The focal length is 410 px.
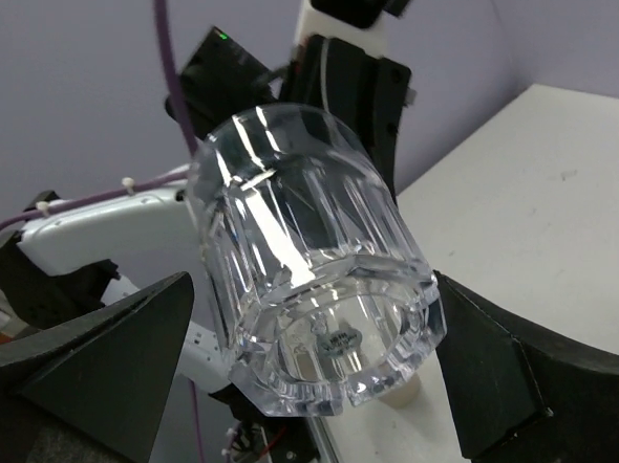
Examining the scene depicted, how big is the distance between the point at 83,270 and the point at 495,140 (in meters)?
0.728

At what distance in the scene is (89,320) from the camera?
10.1 centimetres

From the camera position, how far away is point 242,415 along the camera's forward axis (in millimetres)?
575

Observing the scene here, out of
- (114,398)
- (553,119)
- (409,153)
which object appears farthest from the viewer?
(409,153)

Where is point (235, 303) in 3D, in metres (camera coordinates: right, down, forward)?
(-0.019, 0.019, 0.108)

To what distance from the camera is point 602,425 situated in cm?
5.3

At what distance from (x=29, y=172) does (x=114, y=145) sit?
13.5cm

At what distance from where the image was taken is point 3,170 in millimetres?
652

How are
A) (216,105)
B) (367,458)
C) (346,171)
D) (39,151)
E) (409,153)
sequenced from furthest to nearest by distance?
(409,153) > (39,151) > (367,458) > (216,105) > (346,171)

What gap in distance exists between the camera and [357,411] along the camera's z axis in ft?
1.886

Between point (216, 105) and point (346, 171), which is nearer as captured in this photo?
point (346, 171)

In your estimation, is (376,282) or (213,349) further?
(213,349)

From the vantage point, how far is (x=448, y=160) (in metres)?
0.831

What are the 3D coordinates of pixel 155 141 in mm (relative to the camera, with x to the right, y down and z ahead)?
(-261, -152, 705)

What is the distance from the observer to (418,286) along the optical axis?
0.361ft

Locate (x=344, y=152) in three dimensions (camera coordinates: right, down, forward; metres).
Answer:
(0.012, -0.028, 0.144)

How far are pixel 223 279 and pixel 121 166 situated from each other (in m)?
0.669

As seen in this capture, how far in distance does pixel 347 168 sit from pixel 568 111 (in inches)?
30.29

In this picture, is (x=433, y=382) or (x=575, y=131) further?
(x=575, y=131)

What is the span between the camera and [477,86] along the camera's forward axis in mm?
851

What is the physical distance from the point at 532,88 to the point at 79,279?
0.875 meters

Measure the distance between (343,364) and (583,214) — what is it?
592mm

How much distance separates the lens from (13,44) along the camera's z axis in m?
0.589
